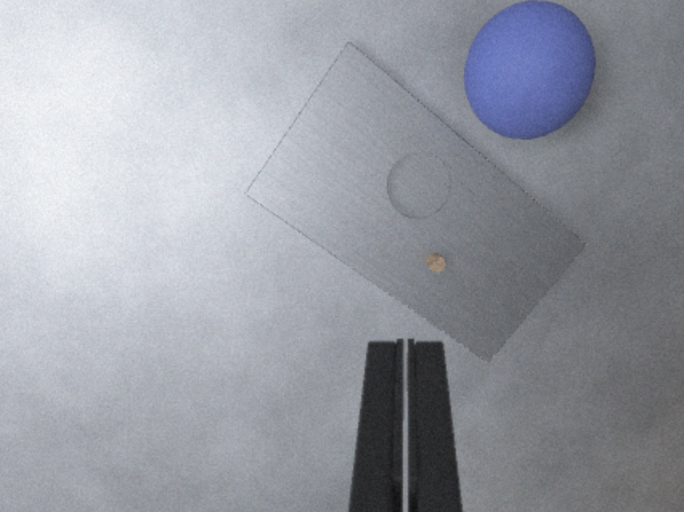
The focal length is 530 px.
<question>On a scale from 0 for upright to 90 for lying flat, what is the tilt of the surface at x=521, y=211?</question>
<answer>90°</answer>
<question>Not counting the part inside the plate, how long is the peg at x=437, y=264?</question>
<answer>8 millimeters</answer>
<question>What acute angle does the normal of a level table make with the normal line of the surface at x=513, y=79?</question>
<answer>35°</answer>
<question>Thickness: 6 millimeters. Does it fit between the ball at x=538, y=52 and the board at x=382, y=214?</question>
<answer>yes</answer>
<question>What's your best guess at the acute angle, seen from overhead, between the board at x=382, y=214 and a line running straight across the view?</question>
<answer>36°</answer>
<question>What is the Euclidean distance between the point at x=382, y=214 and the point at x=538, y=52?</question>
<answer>101 millimeters</answer>
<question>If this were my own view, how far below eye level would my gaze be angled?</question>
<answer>77°</answer>
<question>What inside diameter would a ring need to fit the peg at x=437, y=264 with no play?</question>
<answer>9 millimeters</answer>
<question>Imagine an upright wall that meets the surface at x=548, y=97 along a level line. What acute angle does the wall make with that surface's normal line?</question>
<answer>24°</answer>
